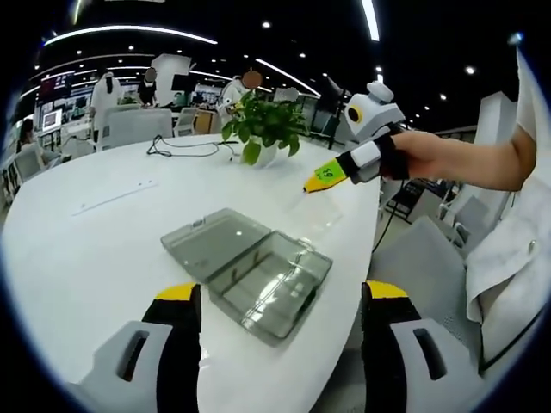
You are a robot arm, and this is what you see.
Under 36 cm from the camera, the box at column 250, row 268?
Yes
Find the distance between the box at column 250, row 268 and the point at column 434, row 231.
The real-world distance between the box at column 250, row 268 and the point at column 434, row 231 is approximately 34.1 cm.
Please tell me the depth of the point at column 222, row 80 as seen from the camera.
The z-distance from the camera to the point at column 222, row 80 is 420.9 cm.
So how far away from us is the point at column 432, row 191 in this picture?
Seen from the camera, the point at column 432, row 191 lies at a depth of 202.5 cm.
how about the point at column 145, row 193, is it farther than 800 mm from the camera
No
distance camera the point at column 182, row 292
Seen from the camera, the point at column 182, row 292 lies at a depth of 8.7 cm.
